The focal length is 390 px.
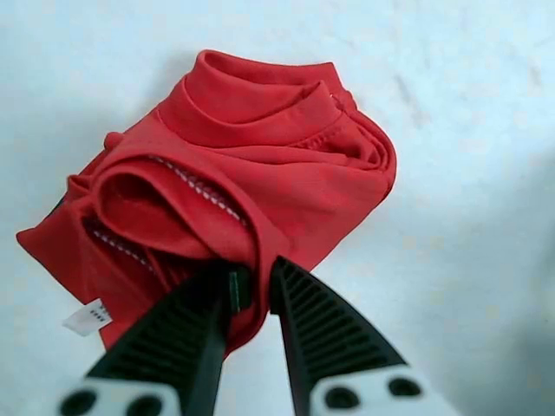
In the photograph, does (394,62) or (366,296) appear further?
(366,296)

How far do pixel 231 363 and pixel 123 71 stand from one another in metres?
0.172

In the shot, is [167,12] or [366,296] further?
[366,296]

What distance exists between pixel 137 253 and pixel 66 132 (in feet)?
0.335

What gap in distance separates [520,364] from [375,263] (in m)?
0.112

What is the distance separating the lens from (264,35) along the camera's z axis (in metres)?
0.178

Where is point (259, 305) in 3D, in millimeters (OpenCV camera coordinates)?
(-6, 32, 130)

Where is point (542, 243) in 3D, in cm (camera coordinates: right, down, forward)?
(14.1, 1.8, 20.9)

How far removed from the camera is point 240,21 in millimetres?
177

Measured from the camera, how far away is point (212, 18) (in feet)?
0.579

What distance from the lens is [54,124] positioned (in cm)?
19.3

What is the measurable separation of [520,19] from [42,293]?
0.919 feet

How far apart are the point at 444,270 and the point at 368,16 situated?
0.446 ft

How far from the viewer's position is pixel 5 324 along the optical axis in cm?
23.1

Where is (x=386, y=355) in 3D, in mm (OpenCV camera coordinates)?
(24, 32, 85)

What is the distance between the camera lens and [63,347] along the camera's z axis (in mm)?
235

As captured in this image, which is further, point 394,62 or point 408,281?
point 408,281

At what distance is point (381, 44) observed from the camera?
0.179m

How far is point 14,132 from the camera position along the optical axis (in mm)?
194

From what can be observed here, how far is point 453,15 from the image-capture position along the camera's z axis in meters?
0.175

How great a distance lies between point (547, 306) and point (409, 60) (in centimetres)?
15.8
